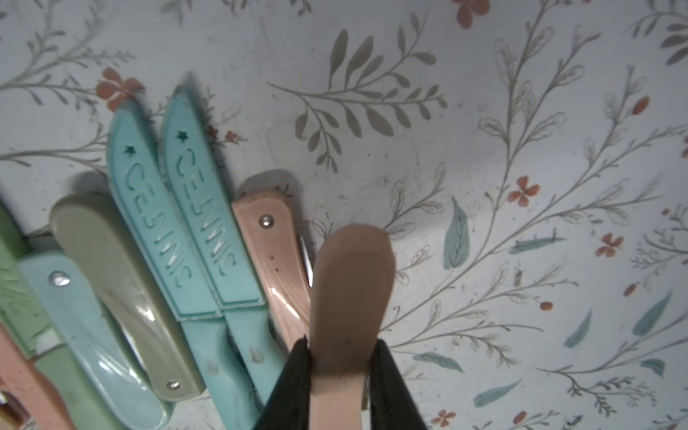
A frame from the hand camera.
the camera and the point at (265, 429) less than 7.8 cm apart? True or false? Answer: true
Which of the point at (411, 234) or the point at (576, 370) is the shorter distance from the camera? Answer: point at (411, 234)
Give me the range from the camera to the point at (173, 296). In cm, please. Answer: 11.4
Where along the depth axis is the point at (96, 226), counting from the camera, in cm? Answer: 9.7
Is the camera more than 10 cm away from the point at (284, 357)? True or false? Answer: true
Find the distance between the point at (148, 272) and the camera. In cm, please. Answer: 10.8
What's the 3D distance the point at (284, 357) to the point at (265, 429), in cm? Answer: 7.7
